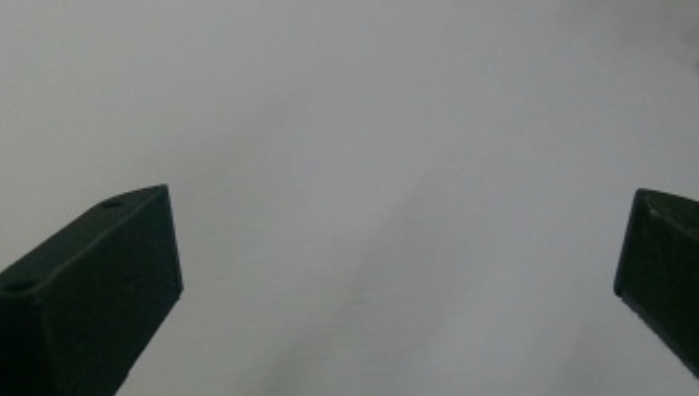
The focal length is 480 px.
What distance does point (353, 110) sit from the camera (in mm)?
216

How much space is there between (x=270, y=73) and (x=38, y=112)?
99 millimetres

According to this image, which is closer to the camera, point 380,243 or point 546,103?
point 380,243

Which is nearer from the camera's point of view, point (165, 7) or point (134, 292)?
point (134, 292)

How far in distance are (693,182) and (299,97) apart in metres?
0.180

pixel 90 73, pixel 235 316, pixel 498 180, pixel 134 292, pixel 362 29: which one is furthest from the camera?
pixel 362 29

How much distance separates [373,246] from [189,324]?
7.1 cm

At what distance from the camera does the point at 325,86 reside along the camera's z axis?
0.222 m

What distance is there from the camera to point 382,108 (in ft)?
0.713

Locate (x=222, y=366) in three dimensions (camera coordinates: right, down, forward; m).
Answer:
(-0.042, 0.056, 0.157)

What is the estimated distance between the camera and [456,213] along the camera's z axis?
0.191 meters

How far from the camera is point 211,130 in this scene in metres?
0.206

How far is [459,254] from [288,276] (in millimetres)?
65

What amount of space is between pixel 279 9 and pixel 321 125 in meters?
0.078

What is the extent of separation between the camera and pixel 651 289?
80 mm

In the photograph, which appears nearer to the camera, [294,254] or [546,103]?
[294,254]

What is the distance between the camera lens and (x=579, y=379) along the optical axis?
0.159 m

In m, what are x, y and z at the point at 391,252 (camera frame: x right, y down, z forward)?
(0.016, 0.021, 0.181)

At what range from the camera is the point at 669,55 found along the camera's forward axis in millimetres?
244

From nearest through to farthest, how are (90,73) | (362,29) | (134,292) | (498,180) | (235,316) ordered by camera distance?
(134,292)
(235,316)
(498,180)
(90,73)
(362,29)

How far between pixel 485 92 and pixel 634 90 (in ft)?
0.250

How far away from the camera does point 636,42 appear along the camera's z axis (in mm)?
247

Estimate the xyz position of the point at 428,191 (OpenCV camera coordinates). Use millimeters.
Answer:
(33, -3, 196)
